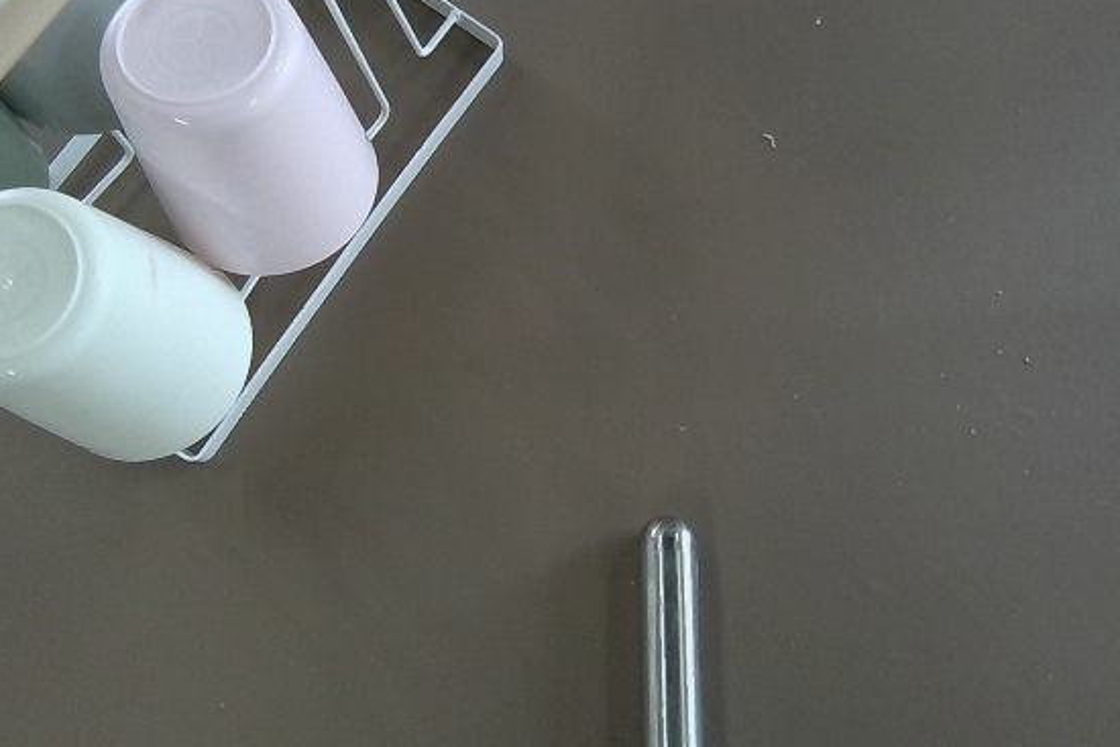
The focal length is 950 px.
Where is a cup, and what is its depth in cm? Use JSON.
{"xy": [253, 149], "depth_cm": 27.8}
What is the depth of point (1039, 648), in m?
0.398
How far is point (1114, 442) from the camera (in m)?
0.414
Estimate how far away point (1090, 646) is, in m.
0.399
